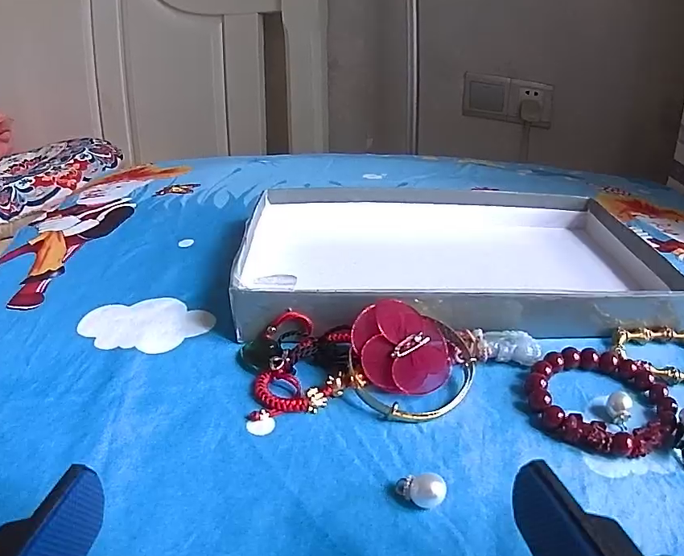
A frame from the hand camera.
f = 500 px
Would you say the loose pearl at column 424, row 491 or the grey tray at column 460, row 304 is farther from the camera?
Probably the grey tray.

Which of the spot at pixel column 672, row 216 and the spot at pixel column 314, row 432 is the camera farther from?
The spot at pixel column 672, row 216 is farther.

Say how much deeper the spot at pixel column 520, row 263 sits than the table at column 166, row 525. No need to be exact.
Around 0.19m deeper.

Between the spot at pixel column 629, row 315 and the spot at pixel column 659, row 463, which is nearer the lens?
That's the spot at pixel column 659, row 463.

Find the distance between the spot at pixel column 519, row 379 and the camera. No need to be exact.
The spot at pixel column 519, row 379 sits about 0.24m away.

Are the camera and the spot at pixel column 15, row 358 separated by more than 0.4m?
no

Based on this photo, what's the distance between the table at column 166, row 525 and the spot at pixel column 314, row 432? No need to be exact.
I get 0.08m.

